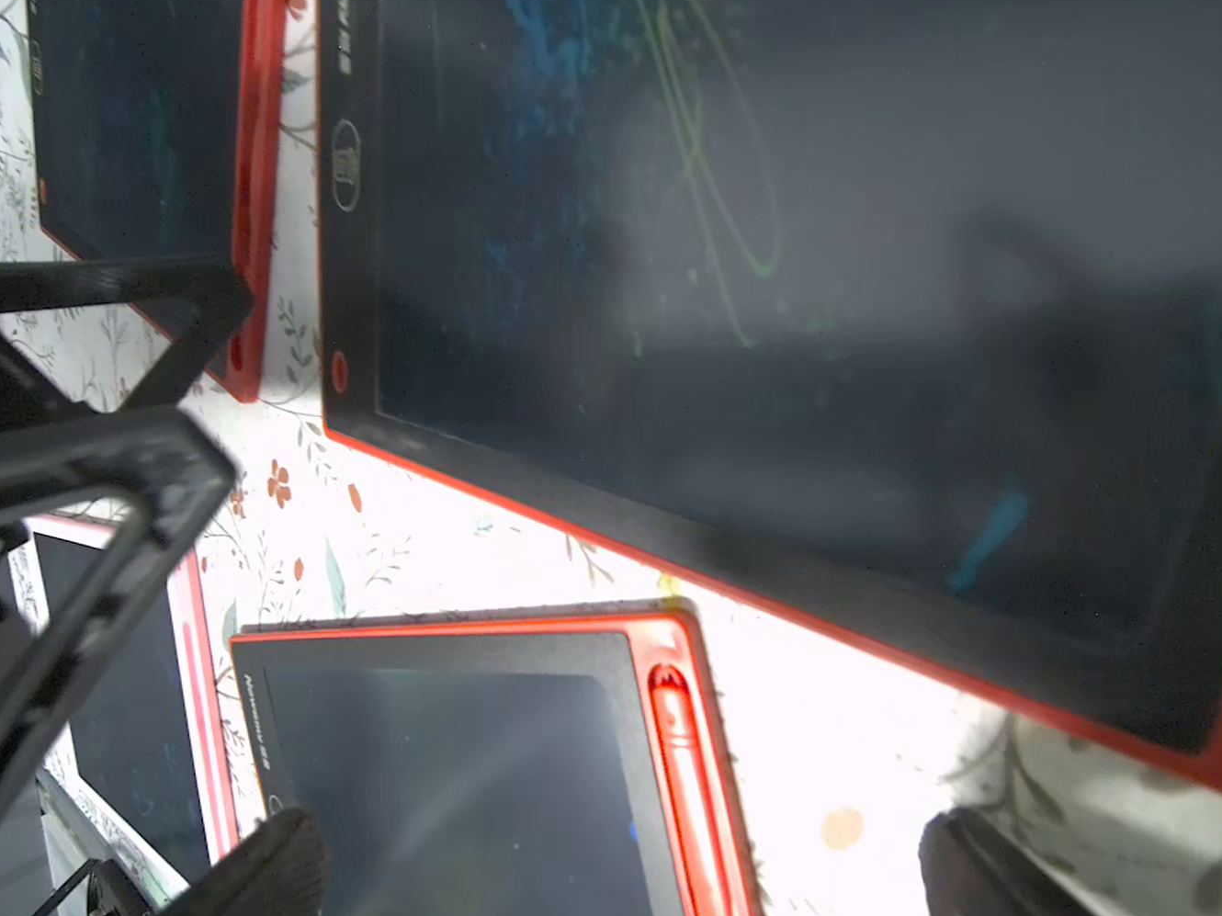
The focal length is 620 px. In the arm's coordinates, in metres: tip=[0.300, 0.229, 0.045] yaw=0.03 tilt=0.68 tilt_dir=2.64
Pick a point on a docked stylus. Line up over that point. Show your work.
Docked stylus: pixel (678, 770)
Spot straight below the gripper: (737, 741)
Error right in the picture ≈ -0.012 m
Error up in the picture ≈ -0.008 m
Picture right, in the arm's axes = (cos(yaw), sin(yaw)) = (cos(0.03), sin(0.03)) = (1.000, 0.030)
Picture up, in the arm's axes = (-sin(yaw), cos(yaw)) = (-0.030, 1.000)
Move = error right · picture right + error up · picture up = -0.012 · (1.000, 0.030) + (-0.008) · (-0.030, 1.000) = (-0.012, -0.008) m
Goal = tip + move = (0.300, 0.229) + (-0.012, -0.008) = (0.288, 0.221) m
Length of the move = √((-0.012)² + (-0.008)²) = 0.014 m
Lined up to begin with (within 0.02 m)? 0.014 < 0.02, so yes
